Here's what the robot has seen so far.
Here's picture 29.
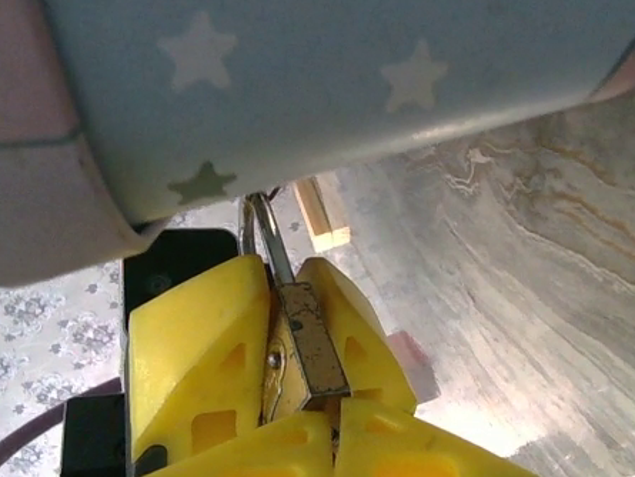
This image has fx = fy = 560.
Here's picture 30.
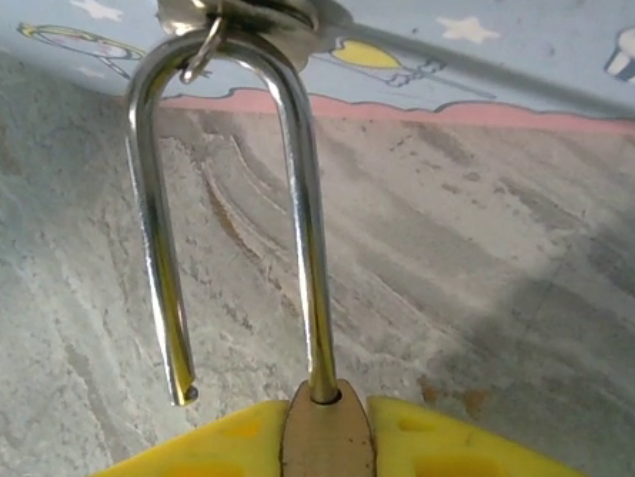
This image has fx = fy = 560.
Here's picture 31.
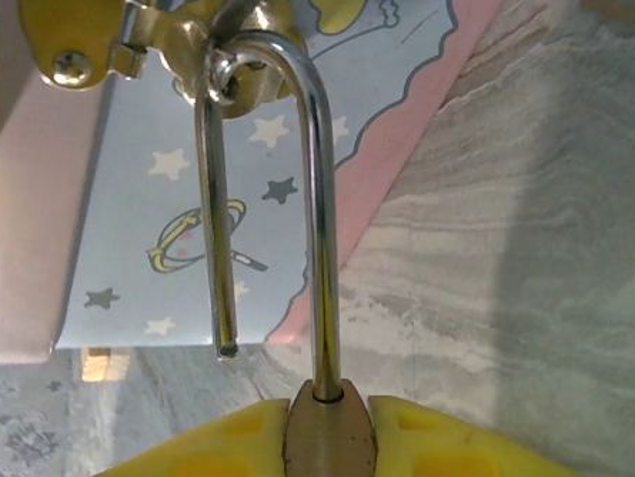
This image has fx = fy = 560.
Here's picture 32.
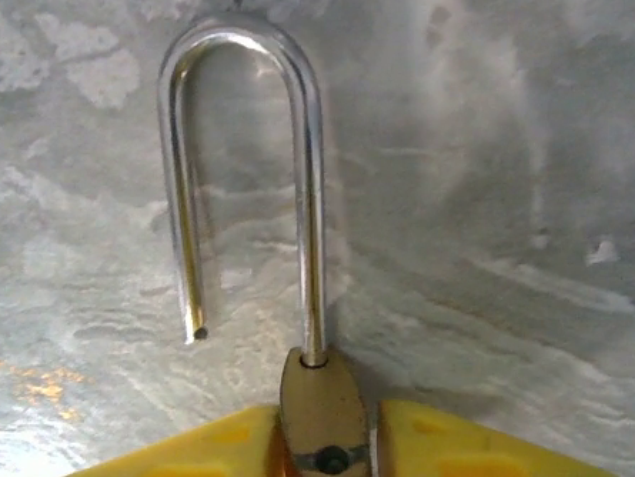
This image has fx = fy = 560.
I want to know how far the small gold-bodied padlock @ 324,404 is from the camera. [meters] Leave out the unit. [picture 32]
0.085
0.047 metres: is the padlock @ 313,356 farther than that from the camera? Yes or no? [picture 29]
Yes.
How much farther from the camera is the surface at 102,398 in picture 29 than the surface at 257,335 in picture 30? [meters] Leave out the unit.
0.063
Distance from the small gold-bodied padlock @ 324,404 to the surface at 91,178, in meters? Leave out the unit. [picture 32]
0.049
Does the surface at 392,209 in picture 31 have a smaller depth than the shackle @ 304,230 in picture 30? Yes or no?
No.
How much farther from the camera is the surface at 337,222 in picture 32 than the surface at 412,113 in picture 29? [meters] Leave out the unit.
0.025
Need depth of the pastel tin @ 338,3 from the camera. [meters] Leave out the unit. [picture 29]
0.053
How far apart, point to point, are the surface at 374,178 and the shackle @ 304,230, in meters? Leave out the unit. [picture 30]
0.031
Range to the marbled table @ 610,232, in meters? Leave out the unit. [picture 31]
0.074
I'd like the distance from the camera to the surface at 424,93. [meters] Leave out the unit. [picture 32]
0.072
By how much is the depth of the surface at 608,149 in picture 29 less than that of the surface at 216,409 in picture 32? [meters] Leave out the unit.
0.026
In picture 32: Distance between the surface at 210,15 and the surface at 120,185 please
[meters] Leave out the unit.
0.029
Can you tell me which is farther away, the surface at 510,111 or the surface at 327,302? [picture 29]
surface at 327,302
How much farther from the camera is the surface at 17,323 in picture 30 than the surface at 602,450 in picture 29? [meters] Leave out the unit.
0.049
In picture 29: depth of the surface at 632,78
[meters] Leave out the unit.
0.061
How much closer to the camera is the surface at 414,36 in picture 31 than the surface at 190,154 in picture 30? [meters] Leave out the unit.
0.036
